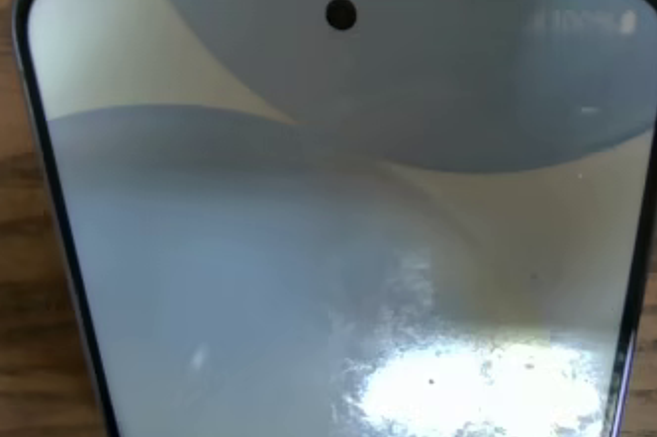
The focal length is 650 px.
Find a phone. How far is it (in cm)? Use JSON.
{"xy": [355, 137], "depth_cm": 7.6}
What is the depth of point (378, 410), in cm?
9.2
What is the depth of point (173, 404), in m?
0.093
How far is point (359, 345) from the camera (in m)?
0.088
